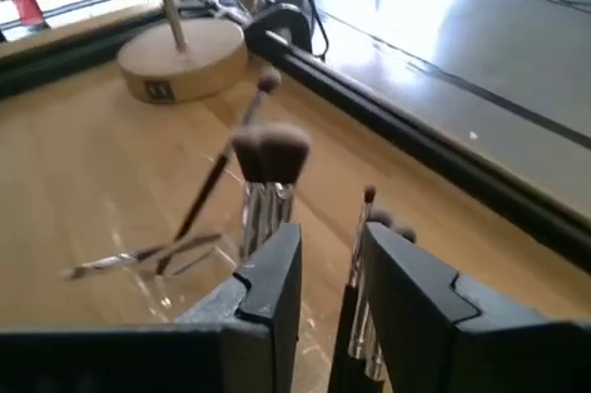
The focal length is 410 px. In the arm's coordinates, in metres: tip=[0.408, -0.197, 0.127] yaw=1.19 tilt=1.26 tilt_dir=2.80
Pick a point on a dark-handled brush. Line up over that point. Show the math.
Dark-handled brush: at (346, 366)
Where the gripper would land: (348, 342)
Offset right in the picture ≈ -0.002 m
Offset up in the picture ≈ -0.005 m
Picture right, in the arm's axes = (cos(yaw), sin(yaw)) = (cos(1.19), sin(1.19)) = (0.372, 0.928)
Picture up, in the arm's axes = (-sin(yaw), cos(yaw)) = (-0.928, 0.372)
Move = offset right · picture right + offset up · picture up = -0.002 · (0.372, 0.928) + (-0.005) · (-0.928, 0.372) = (0.004, -0.004) m
Goal = tip + move = (0.408, -0.197) + (0.004, -0.004) = (0.412, -0.201) m
Length of the move = √(0.004² + (-0.004)²) = 0.006 m
Lined up already (within 0.02 m)? 0.006 < 0.02, so yes
